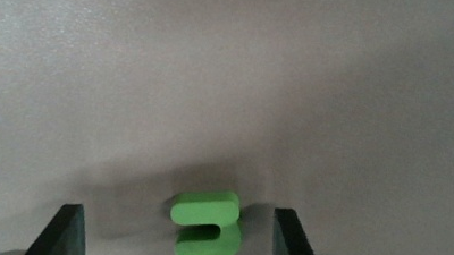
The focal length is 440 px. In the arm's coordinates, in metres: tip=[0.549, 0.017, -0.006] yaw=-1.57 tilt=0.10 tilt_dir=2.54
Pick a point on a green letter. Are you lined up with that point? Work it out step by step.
Green letter: at (207, 226)
Where the gripper would land: (177, 237)
Gap right in the picture ≈ 0.011 m
Gap up in the picture ≈ 0.005 m
Picture right, in the arm's axes = (cos(yaw), sin(yaw)) = (cos(-1.57), sin(-1.57)) = (0.001, -1.000)
Picture up, in the arm's axes = (-sin(yaw), cos(yaw)) = (1.000, 0.001)
Move = gap right * picture right + gap up * picture up = 0.011 * (0.001, -1.000) + 0.005 * (1.000, 0.001) = (0.005, -0.011) m
Target = tip + move = (0.549, 0.017) + (0.005, -0.011) = (0.554, 0.006) m
Distance to move = sqrt(0.005^2 + (-0.011)^2) = 0.012 m
Lined up (within 0.02 m)? 0.012 < 0.02, so yes
